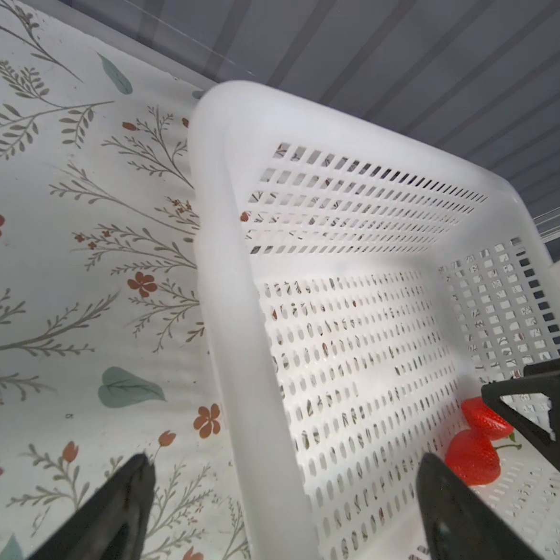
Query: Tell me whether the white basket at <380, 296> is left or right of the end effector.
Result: I'd say right.
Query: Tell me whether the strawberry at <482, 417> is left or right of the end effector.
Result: I'd say right.
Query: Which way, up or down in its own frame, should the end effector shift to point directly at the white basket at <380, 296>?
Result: The gripper should go down.
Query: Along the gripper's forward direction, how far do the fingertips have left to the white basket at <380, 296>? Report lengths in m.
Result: Roughly 0.205 m ahead of the tips.
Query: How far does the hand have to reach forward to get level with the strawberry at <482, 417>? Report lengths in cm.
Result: About 14.7 cm, forward only.
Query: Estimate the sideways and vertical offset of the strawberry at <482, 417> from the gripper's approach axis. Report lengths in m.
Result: Move 0.180 m to the right and 0.142 m down.
